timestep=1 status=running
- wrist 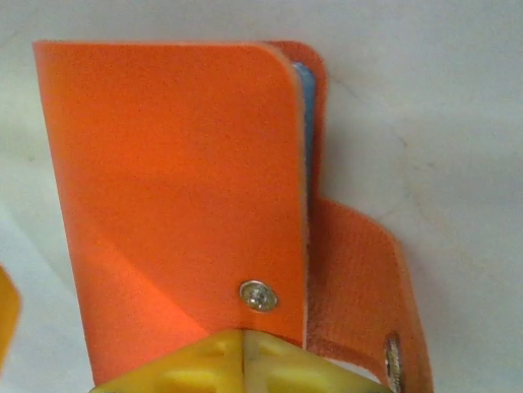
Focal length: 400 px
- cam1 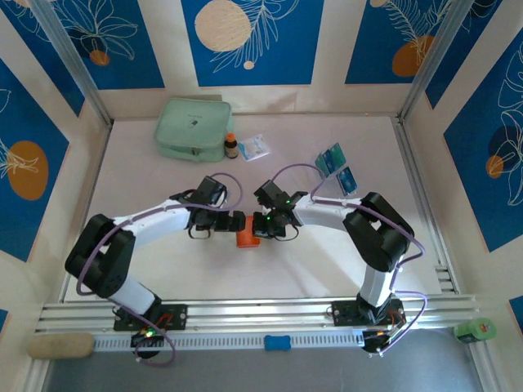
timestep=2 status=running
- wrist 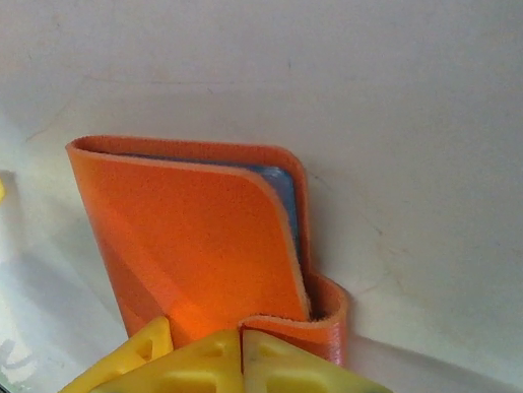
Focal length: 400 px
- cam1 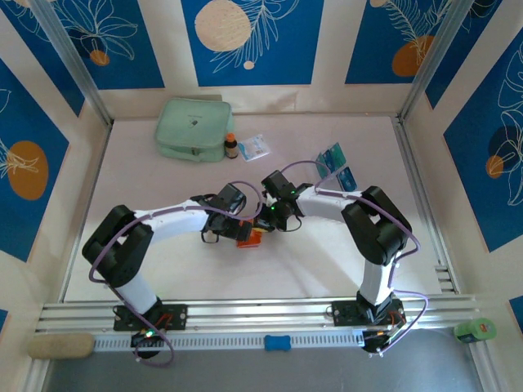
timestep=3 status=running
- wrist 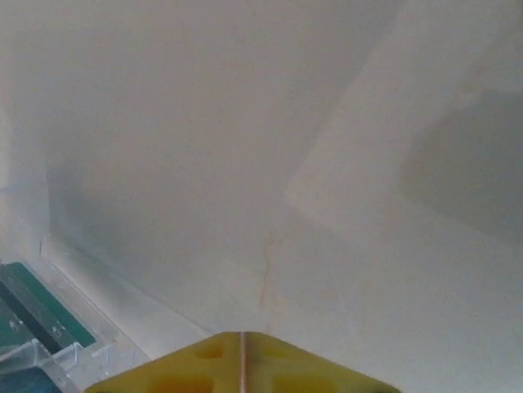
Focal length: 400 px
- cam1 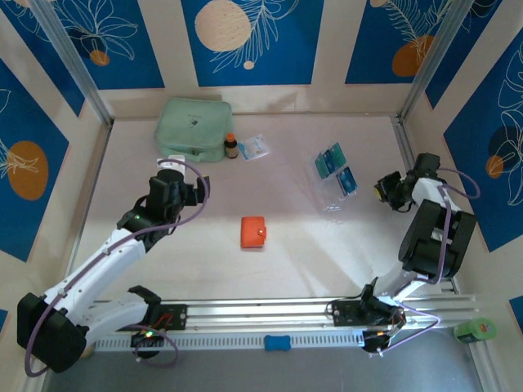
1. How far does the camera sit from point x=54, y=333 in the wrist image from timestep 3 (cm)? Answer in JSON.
{"estimate_cm": 20.7}
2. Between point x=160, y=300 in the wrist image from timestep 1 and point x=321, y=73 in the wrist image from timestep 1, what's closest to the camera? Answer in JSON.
{"estimate": "point x=321, y=73 in the wrist image from timestep 1"}
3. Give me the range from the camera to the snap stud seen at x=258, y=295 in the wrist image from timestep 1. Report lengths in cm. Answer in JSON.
{"estimate_cm": 8.6}
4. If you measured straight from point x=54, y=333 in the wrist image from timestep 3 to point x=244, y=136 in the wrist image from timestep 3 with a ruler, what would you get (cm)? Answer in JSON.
{"estimate_cm": 15.3}
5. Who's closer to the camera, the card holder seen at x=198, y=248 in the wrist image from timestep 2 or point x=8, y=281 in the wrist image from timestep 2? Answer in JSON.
{"estimate": "card holder seen at x=198, y=248 in the wrist image from timestep 2"}
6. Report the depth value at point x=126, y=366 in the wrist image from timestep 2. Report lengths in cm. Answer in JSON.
{"estimate_cm": 9.8}
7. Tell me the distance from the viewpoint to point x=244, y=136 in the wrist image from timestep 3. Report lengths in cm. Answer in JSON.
{"estimate_cm": 15.3}
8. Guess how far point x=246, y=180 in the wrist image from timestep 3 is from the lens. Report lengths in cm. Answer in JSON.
{"estimate_cm": 15.9}
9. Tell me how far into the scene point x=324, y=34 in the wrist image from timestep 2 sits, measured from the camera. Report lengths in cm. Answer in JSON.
{"estimate_cm": 7.1}
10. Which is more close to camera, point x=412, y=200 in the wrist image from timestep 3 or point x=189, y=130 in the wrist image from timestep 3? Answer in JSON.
{"estimate": "point x=412, y=200 in the wrist image from timestep 3"}
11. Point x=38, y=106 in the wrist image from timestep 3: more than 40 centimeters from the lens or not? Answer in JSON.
{"estimate": false}
